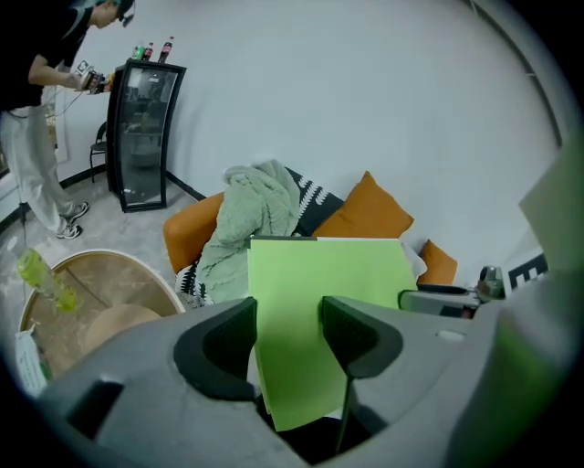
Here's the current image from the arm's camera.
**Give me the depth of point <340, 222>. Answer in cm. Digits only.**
62.9

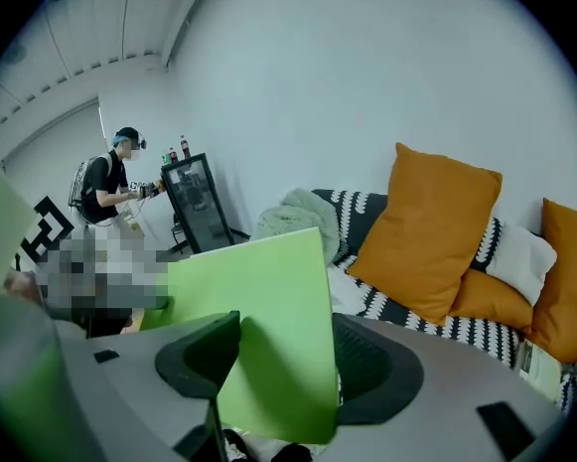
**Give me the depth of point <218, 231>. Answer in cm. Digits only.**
132.6

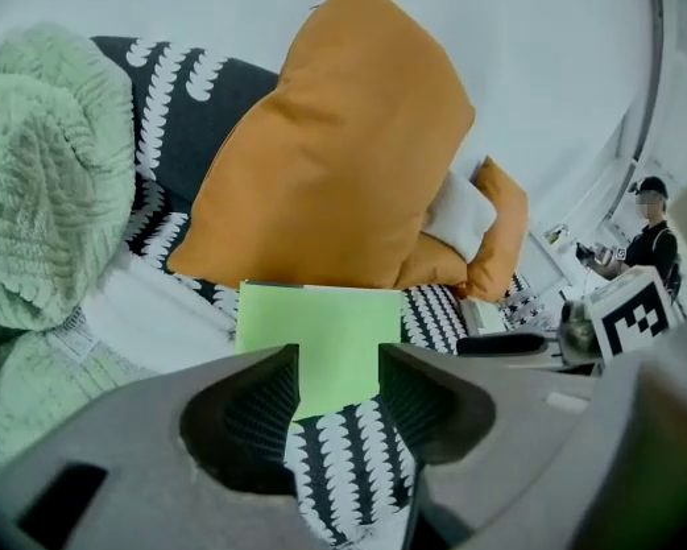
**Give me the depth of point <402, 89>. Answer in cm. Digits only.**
17.2

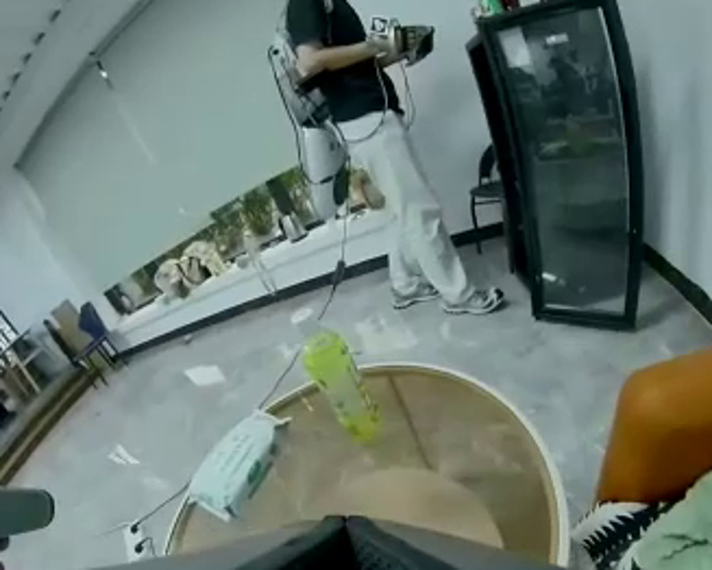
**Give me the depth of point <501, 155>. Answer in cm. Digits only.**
129.9

